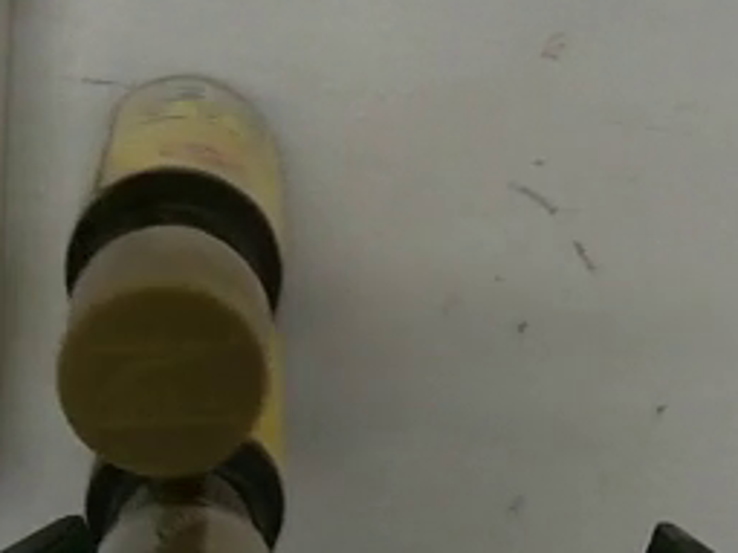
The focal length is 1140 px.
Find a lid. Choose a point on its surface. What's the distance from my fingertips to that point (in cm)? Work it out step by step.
Where the fingertips would meet: pixel (366, 546), depth ≈ 14.9 cm
Lid: pixel (166, 374), depth ≈ 14.7 cm
Forward = object depth - fingertip depth = 14.7 - 14.9 = -0.2 cm
Right of the fingertips ≈ -2.6 cm
Down from the fingertips ≈ -2.2 cm
Total distance = √(forward² + right² + down²) = √((-0.2)² + (-2.6)² + (-2.2)²) = 3.4 cm
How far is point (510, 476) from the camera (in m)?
0.333
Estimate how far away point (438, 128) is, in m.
0.290
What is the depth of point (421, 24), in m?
0.279
